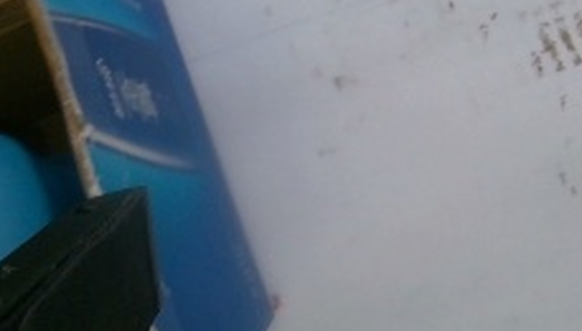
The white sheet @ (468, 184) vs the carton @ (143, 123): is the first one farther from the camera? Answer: yes
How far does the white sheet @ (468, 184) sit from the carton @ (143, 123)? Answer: The distance is about 0.190 m.
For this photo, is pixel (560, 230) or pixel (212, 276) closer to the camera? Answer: Pixel (212, 276) sits closer.
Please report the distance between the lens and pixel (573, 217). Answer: Looks like 0.313 m.
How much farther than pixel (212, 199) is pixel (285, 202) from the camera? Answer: by 0.045 m
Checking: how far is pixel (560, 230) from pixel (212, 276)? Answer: They're about 0.207 m apart.
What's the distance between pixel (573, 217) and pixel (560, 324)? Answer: The distance is about 0.065 m.
